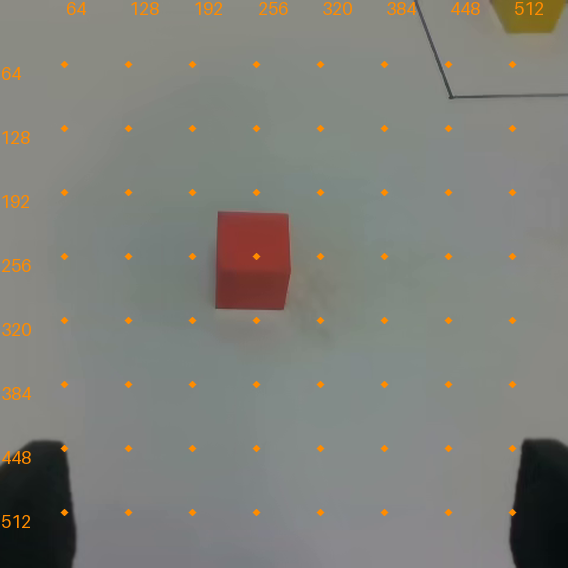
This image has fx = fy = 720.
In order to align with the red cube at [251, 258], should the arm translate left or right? Left
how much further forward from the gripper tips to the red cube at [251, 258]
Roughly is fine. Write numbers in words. Two hundred sixteen millimetres
